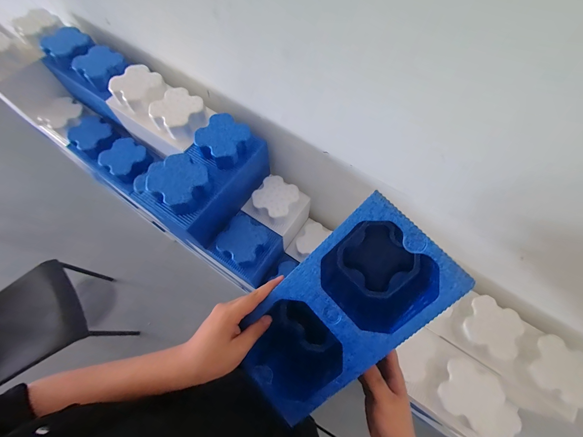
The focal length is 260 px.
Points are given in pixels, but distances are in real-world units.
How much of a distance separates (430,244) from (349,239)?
17.3 centimetres

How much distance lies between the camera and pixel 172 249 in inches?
65.21

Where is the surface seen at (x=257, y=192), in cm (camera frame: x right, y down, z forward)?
(-9.3, -7.1, 72.2)

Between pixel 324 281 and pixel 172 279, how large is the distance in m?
1.497

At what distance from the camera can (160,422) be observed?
1.338 ft

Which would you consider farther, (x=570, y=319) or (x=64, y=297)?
(x=64, y=297)

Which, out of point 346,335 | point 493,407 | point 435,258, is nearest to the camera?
point 435,258

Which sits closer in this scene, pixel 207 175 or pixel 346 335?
pixel 346 335

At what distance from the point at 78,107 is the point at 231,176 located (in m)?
0.665

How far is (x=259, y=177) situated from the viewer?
0.755 metres

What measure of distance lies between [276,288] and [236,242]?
34.1 cm

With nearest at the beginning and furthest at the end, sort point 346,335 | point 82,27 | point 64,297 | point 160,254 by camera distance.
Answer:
point 346,335 < point 82,27 < point 64,297 < point 160,254

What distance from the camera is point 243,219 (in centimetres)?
69.6

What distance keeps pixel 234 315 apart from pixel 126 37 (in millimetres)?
848

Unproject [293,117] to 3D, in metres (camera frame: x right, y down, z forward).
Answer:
(0.005, -0.254, 0.653)

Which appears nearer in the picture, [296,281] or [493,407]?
[296,281]

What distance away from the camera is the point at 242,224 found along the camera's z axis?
0.688 metres

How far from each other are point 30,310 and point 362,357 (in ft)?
4.667

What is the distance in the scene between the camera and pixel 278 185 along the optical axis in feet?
2.438

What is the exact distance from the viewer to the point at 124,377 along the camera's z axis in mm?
320

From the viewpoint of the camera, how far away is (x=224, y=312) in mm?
337

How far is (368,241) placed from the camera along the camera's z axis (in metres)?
0.449

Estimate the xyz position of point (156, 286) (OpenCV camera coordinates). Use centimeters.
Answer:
(-82.9, 42.0, 159.2)
